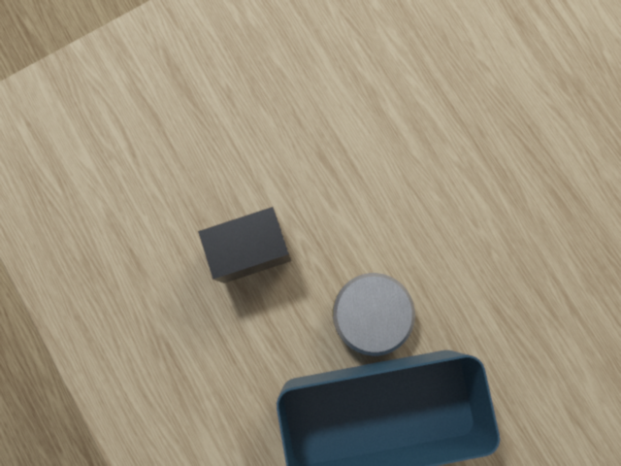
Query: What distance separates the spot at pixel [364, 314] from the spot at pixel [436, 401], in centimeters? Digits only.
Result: 12.4
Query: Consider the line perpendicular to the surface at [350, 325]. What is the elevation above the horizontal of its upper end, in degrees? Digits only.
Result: 90
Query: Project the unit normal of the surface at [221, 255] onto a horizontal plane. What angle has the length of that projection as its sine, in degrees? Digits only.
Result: 0
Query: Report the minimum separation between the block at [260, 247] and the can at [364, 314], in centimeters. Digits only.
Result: 6.1
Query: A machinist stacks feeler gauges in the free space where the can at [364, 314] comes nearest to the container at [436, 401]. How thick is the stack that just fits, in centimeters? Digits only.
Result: 0.9
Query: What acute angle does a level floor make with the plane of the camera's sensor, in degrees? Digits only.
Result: 8
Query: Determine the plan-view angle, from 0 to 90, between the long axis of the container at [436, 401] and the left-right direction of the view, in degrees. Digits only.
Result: 10
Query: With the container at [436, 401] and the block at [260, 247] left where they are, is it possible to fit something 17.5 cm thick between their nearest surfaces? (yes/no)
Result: No
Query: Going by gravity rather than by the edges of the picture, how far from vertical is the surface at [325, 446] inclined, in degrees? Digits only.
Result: 90
